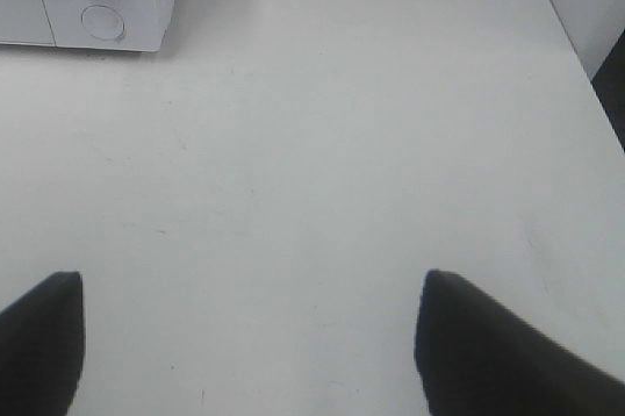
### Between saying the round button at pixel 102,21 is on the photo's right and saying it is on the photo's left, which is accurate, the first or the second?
the second

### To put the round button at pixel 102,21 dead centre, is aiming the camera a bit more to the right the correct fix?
no

